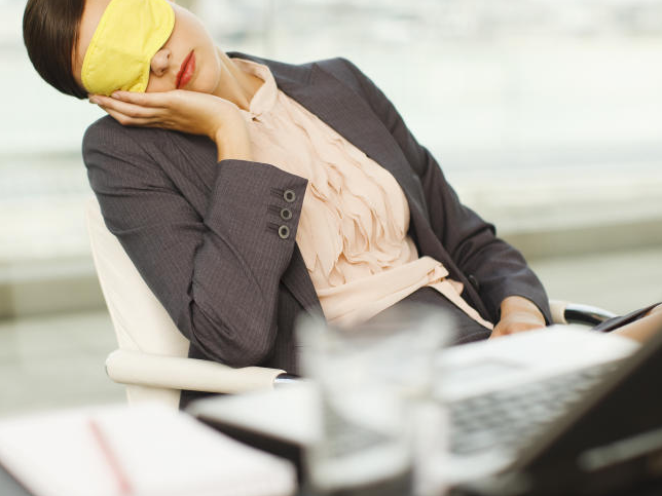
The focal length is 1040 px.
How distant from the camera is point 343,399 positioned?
1.93 feet

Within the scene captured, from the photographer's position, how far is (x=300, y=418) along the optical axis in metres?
0.82

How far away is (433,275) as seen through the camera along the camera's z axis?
6.74ft

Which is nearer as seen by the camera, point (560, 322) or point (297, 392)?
point (297, 392)

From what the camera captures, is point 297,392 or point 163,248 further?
point 163,248

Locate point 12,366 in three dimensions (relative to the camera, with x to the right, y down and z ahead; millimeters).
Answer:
(-877, 326, 2843)

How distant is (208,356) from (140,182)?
327 mm

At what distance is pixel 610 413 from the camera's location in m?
0.66

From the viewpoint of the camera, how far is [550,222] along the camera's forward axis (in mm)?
3674

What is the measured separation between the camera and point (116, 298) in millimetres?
1832

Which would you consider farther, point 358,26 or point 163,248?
point 358,26

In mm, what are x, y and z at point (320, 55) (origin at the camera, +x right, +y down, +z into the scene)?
(-32, -565, 3077)

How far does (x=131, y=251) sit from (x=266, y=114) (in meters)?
0.48

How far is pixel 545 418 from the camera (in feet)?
2.62

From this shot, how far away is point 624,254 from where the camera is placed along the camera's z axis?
3913 mm

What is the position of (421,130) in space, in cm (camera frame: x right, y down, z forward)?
(29, -37, 334)

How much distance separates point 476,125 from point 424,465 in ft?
9.81

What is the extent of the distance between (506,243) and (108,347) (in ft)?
4.11

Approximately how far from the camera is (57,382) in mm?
2909

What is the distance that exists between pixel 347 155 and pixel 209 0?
96cm

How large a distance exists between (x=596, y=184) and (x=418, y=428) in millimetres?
3331

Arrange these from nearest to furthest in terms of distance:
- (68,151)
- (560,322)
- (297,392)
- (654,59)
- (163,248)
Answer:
1. (297,392)
2. (163,248)
3. (560,322)
4. (68,151)
5. (654,59)

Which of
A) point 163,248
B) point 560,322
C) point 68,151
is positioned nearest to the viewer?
point 163,248
